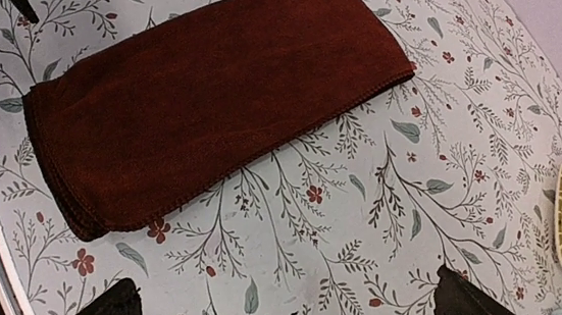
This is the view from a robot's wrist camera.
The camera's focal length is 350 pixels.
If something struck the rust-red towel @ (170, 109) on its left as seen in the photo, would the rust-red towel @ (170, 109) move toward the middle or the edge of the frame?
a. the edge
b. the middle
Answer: b
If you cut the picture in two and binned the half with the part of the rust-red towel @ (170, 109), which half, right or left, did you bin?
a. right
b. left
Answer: b
